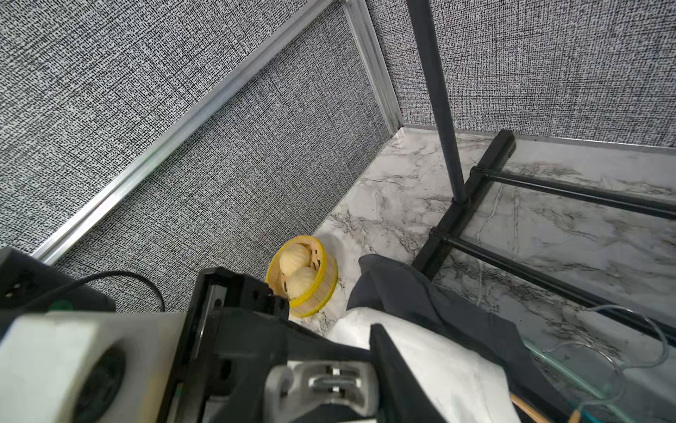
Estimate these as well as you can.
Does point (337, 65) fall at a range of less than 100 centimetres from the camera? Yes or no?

Yes.

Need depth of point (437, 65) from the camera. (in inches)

Somewhere near 11.5 inches.

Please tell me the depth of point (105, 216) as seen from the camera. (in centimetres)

Point (105, 216) sits about 44.2 centimetres away.

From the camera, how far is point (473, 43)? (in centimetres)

Roughly 50.1 centimetres.

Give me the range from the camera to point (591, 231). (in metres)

Estimated at 0.374 metres.

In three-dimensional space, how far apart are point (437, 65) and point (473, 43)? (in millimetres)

Approximately 315 millimetres.

